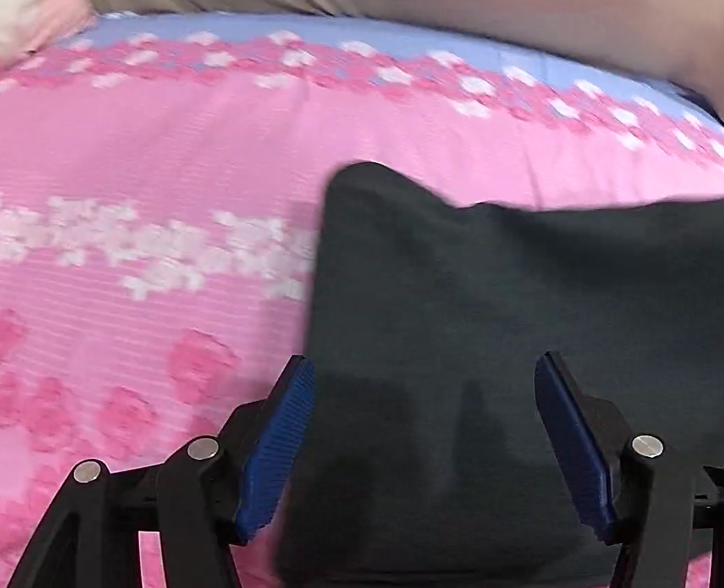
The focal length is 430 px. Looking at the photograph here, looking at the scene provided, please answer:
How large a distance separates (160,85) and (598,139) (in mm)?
460

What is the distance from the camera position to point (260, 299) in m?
0.23

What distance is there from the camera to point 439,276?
0.21 metres

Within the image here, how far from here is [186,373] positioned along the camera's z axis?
0.653ft

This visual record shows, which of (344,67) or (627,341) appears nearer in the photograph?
(627,341)

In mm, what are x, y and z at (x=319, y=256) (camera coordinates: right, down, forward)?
(-21, -19, 214)

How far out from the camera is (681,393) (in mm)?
177

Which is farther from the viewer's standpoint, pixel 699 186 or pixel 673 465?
pixel 699 186

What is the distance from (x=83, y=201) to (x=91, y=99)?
166 mm

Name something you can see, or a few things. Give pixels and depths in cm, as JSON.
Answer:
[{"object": "pink floral bedspread", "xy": [79, 219], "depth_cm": 24.7}]

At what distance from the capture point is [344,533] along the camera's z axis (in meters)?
0.14

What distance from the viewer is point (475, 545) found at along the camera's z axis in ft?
0.47

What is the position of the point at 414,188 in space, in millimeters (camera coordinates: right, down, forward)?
(30, -61, 240)

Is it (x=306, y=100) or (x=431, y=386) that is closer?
(x=431, y=386)

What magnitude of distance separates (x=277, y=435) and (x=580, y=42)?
0.60 metres

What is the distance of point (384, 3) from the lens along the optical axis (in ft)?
1.49

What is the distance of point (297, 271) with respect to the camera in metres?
0.24

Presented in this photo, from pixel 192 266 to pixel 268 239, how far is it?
0.05m
